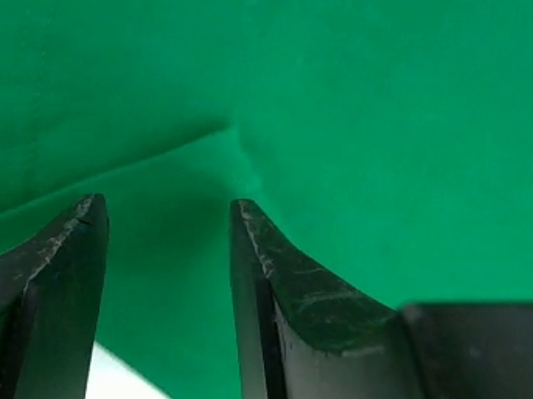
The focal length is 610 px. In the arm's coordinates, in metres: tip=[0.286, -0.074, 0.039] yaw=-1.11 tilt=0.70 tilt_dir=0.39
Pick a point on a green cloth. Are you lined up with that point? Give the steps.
Green cloth: pixel (379, 2)
Going straight down, the gripper lands at: (164, 187)
Gap right in the image ≈ 0.058 m
Gap up in the image ≈ 0.050 m
Image right, in the arm's axes = (cos(yaw), sin(yaw)) = (cos(-1.11), sin(-1.11)) = (0.445, -0.896)
Image up, in the arm's axes = (-sin(yaw), cos(yaw)) = (0.896, 0.445)
Move = gap right × image right + gap up × image up = 0.058 × (0.445, -0.896) + 0.050 × (0.896, 0.445) = (0.071, -0.030) m
New position = tip + move = (0.286, -0.074) + (0.071, -0.030) = (0.357, -0.104) m
Distance to move = √(0.071² + (-0.030)²) = 0.077 m
Lined up (within 0.02 m)? 0.077 ≥ 0.02, so no
